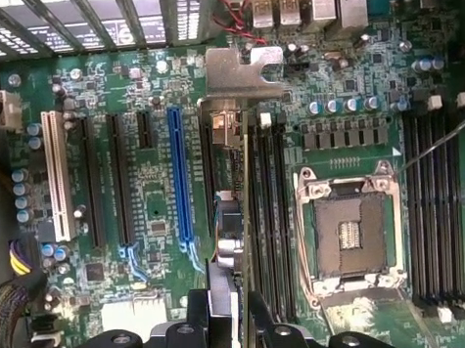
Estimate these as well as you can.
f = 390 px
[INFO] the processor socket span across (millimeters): 77
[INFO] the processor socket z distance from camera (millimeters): 272
